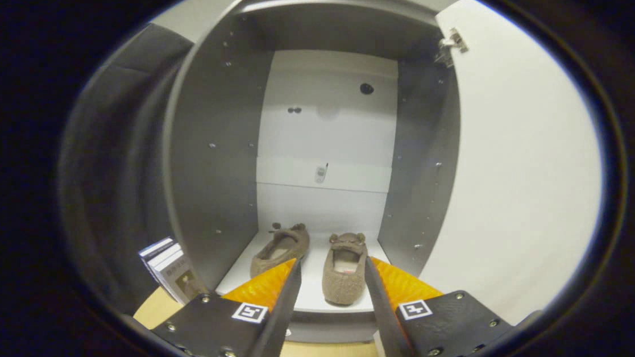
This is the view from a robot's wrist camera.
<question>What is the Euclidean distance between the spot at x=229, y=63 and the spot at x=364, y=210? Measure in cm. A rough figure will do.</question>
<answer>49 centimeters</answer>
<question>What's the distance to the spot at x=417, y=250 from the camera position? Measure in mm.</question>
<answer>247 millimeters</answer>
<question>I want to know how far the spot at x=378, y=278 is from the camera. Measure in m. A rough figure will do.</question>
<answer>0.10 meters</answer>
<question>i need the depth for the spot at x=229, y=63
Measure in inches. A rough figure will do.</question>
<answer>9 inches</answer>
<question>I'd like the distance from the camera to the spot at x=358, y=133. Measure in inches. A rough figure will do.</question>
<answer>17 inches</answer>
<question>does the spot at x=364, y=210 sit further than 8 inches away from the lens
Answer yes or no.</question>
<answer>Yes</answer>
